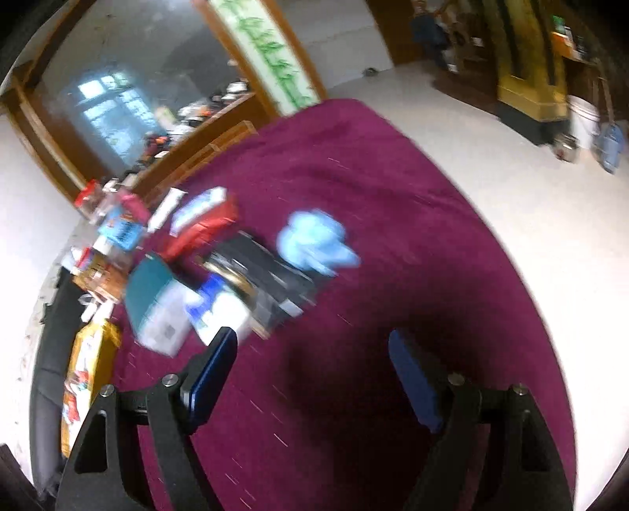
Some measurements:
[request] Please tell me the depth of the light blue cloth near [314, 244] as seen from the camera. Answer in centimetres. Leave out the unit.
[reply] 18.4
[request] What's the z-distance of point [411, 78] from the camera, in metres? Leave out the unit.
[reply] 2.445
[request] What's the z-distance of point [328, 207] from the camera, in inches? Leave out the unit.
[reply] 10.2
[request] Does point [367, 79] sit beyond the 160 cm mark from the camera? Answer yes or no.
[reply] yes
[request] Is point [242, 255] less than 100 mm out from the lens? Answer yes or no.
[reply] no
